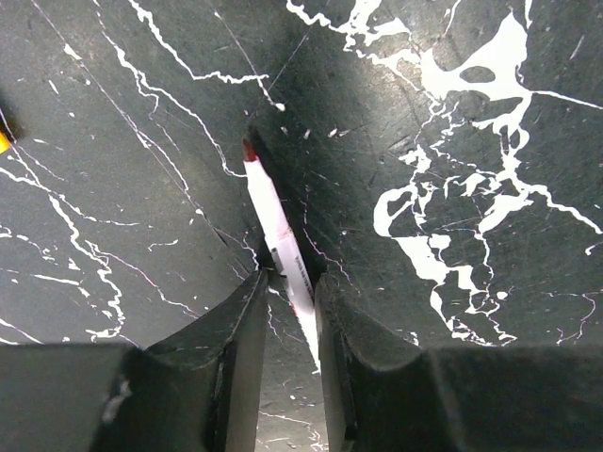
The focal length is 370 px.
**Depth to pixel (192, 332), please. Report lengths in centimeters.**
8.4 centimeters

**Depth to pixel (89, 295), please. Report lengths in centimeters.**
15.7 centimeters

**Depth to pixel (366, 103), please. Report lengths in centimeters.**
10.7 centimeters

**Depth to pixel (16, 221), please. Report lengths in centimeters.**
13.5 centimeters

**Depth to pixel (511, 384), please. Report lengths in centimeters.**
3.2 centimeters

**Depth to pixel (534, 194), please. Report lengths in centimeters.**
12.4 centimeters

